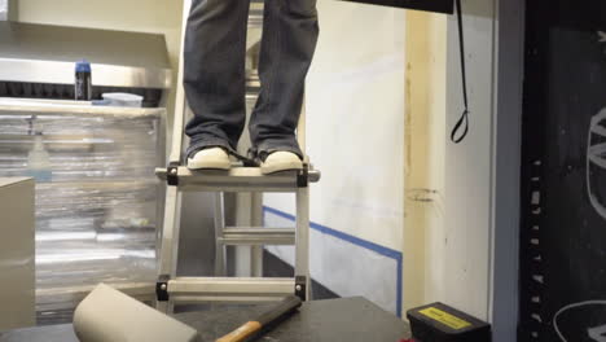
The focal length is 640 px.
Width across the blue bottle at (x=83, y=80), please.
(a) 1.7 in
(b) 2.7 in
(b) 2.7 in
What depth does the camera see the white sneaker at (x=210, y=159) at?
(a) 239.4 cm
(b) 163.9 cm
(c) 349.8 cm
(b) 163.9 cm
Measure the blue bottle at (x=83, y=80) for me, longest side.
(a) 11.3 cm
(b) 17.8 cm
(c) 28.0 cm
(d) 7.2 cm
(b) 17.8 cm
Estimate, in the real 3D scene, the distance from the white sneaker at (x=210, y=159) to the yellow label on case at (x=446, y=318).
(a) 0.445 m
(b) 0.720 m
(b) 0.720 m
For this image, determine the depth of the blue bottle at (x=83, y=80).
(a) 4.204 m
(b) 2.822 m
(b) 2.822 m
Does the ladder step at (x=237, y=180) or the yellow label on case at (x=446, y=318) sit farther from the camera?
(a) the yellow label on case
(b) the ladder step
(b) the ladder step
